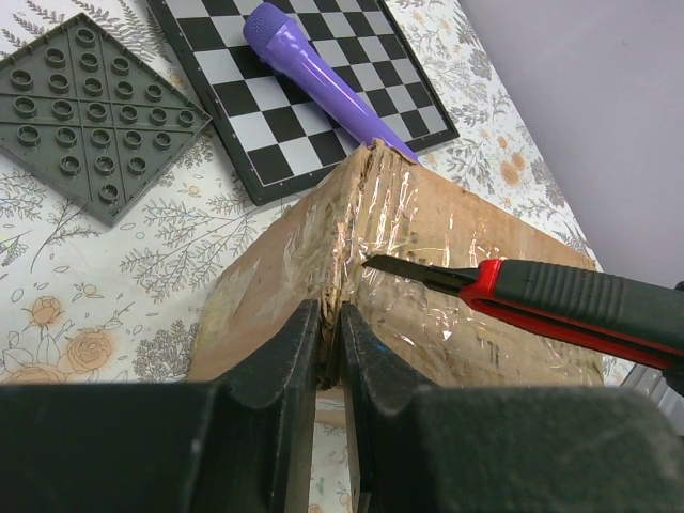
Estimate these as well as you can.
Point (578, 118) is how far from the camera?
0.661 metres
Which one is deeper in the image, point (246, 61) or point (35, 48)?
Point (246, 61)
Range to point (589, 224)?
0.701 metres
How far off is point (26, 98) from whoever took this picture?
0.295 metres
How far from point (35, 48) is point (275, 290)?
0.291 metres
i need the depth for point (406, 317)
0.165 metres
